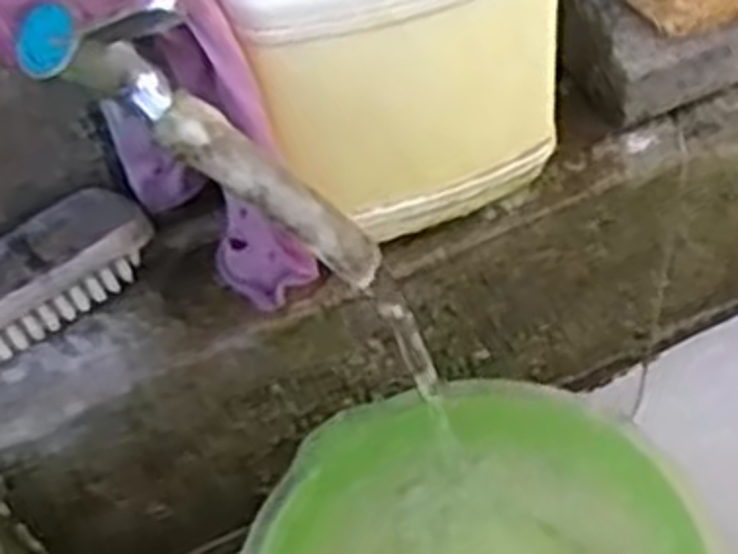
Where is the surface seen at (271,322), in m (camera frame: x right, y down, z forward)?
(-0.047, 0.022, 0.627)

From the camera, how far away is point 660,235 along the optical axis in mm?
708

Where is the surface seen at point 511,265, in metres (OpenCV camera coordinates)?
(0.077, -0.006, 0.674)

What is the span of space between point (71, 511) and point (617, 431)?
283 millimetres

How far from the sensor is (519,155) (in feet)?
2.027

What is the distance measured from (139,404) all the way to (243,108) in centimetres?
17.9

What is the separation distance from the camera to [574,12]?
67.1 centimetres

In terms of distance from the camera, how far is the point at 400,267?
634 millimetres

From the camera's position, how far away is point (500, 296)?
684 millimetres

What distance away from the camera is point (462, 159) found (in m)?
0.587

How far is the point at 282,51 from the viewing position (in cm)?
50.8

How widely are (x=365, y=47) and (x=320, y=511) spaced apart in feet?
0.859

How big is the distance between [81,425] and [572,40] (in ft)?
1.051

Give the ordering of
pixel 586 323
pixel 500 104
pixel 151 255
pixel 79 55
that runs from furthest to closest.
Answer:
1. pixel 586 323
2. pixel 151 255
3. pixel 500 104
4. pixel 79 55

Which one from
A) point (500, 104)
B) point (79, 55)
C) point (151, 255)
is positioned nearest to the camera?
point (79, 55)

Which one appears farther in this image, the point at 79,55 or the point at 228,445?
the point at 228,445

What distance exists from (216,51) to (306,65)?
0.038 m

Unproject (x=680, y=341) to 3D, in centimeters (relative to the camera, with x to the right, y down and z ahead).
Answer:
(19.7, 4.1, 78.2)

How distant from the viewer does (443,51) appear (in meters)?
0.534

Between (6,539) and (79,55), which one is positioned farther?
(6,539)

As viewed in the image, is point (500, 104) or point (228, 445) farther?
point (228, 445)

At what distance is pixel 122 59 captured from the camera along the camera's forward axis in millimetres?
473

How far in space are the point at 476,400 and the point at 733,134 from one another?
0.665ft
